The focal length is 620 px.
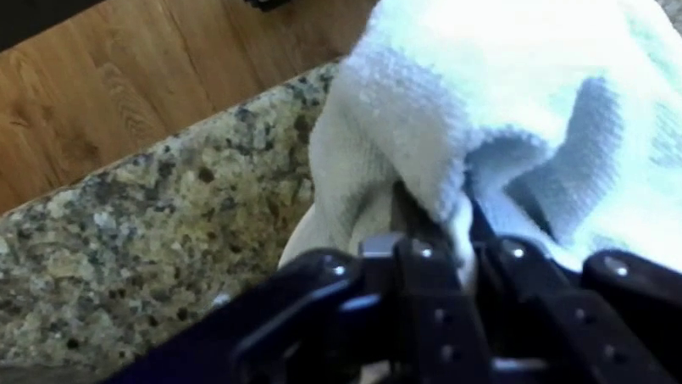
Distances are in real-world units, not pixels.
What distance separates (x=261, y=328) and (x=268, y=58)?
110.5cm

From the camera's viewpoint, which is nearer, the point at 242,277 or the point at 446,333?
the point at 446,333

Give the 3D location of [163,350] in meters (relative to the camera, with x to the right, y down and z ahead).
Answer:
(-0.028, 0.025, 0.097)

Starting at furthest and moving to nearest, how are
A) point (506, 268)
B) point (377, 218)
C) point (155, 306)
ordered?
point (155, 306) > point (377, 218) > point (506, 268)

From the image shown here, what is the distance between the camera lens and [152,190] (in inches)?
11.71

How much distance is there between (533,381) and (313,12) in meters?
1.099

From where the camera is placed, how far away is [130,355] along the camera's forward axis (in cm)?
32.2

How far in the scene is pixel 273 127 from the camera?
0.922 feet

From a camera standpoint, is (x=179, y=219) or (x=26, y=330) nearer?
(x=179, y=219)

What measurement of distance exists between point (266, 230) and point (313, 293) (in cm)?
18.3

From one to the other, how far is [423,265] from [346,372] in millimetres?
27

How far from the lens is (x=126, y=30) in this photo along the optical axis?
1189mm

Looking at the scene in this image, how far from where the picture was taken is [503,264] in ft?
0.412

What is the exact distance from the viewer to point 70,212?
1.007 feet

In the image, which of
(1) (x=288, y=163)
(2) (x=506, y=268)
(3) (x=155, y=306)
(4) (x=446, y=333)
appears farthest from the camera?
(3) (x=155, y=306)

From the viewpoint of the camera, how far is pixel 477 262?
13.9 centimetres

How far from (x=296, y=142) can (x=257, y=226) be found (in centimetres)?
4.5

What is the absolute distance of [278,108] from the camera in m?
0.279

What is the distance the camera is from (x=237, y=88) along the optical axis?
1.189 metres

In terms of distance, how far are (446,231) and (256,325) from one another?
56 millimetres

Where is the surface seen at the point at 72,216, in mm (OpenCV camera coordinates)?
(-134, 12, 307)

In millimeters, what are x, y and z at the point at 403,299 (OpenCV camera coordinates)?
(10, 18, 105)
